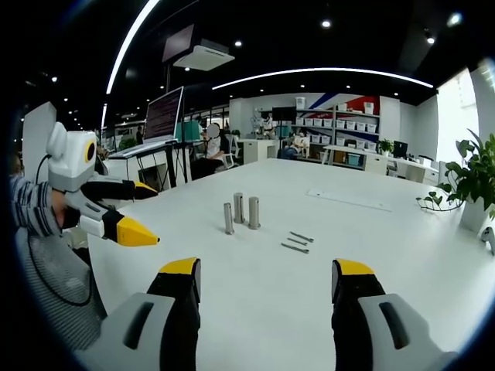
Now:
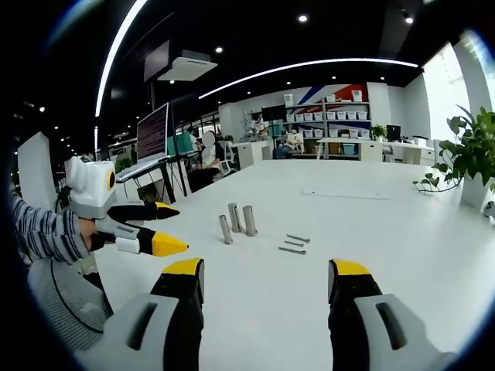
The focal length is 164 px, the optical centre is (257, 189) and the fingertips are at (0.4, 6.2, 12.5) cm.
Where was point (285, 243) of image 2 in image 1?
[287, 240]
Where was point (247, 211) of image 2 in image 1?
[253, 202]
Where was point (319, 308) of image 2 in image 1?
[320, 308]
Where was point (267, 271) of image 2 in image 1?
[268, 266]
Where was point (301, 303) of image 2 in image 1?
[302, 302]
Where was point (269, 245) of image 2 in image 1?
[271, 240]
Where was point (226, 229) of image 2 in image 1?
[229, 218]
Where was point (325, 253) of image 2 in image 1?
[329, 253]
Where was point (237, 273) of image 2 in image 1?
[236, 265]
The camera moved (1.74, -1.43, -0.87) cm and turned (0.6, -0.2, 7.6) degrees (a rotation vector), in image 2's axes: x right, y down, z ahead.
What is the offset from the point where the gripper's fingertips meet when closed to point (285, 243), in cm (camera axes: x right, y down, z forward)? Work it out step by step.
In image 1: (287, 240)
Lens distortion: small
Corrected for the turn = (287, 240) rotated by (-0.6, 0.2, -7.6) degrees = (294, 237)
Parallax in x = 294 − 285 = 9 px, too small to triangulate
Depth ≈ 30.0 cm
Right of the camera ≈ 5.2 cm
Down from the camera ≈ 10.5 cm
From the fingertips = (right, down, depth) − fingertips = (5.2, 10.5, 30.0) − (0.4, 6.2, 12.5) = (4.8, 4.3, 17.5) cm
If I closed now, would that point be between the fingertips? no
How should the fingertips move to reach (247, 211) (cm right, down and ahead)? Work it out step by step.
In image 1: (253, 202)
Lens distortion: small
Corrected for the turn = (253, 202) rotated by (-0.6, 0.2, -7.6) degrees = (255, 204)
Parallax in x = 255 − 247 = 8 px, too small to triangulate
Depth ≈ 32.2 cm
Right of the camera ≈ -2.1 cm
Down from the camera ≈ 4.4 cm
From the fingertips = (right, down, depth) − fingertips = (-2.1, 4.4, 32.2) − (0.4, 6.2, 12.5) = (-2.5, -1.8, 19.7) cm
If I closed now, would that point be between the fingertips? no
